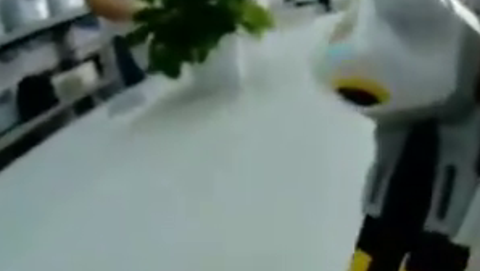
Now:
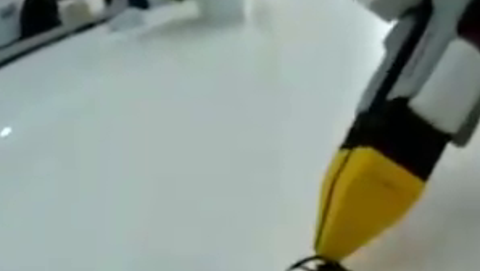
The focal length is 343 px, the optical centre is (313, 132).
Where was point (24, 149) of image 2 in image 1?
[68, 264]
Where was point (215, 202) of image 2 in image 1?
out of view
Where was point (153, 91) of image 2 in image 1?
[175, 189]
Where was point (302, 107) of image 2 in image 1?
[318, 192]
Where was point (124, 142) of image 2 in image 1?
[165, 252]
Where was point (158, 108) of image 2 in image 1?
[186, 210]
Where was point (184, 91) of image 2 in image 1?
[205, 186]
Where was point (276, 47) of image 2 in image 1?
[279, 120]
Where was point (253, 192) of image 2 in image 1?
out of view
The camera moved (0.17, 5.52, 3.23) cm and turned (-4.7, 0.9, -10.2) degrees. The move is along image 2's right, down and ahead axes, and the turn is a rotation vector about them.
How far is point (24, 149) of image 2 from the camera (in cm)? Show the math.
Same point in image 1: (68, 264)
Lens distortion: too large to triangulate
Depth by eye ~ 26.6 cm
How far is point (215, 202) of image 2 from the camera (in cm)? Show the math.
Same point in image 1: out of view, so can't triangulate
Depth by eye ~ 20.2 cm
